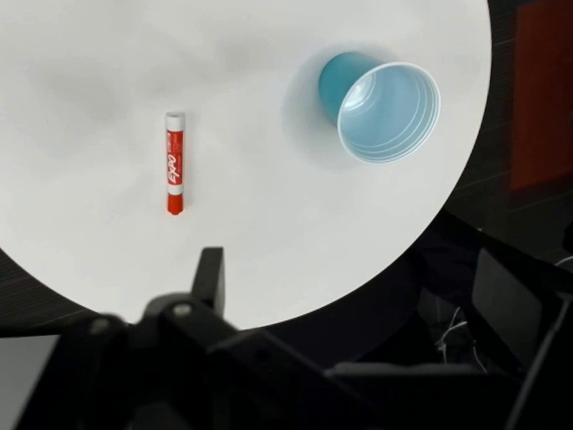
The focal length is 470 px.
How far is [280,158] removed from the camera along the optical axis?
0.556 meters

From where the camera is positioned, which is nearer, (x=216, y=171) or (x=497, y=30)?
(x=216, y=171)

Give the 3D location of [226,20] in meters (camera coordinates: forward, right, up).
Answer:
(0.461, -0.060, 0.194)

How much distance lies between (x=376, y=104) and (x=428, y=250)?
27.62 inches

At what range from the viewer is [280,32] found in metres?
0.480

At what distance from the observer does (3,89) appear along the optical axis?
1.438 ft

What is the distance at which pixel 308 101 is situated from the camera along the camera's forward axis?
52.7 centimetres

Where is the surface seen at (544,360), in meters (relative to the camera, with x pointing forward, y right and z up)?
(0.093, 0.050, -0.028)

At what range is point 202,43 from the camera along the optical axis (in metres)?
0.466

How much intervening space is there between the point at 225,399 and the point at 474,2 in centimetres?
55.1

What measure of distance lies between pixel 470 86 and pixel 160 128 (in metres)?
0.369

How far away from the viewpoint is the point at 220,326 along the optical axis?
107mm

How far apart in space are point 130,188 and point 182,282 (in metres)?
0.156

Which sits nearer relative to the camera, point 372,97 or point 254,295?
point 372,97

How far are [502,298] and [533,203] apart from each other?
6.190 ft

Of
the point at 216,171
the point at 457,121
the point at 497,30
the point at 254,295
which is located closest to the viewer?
the point at 216,171

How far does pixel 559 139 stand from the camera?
168.7 cm

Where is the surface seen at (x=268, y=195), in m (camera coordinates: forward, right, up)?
(0.580, -0.023, 0.024)

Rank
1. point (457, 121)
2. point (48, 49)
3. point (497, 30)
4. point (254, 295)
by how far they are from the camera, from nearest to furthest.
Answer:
1. point (48, 49)
2. point (457, 121)
3. point (254, 295)
4. point (497, 30)

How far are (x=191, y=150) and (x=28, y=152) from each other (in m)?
0.170

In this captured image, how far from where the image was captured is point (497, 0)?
1355 millimetres

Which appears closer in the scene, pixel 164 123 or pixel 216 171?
pixel 164 123

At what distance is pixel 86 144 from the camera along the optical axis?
19.26 inches
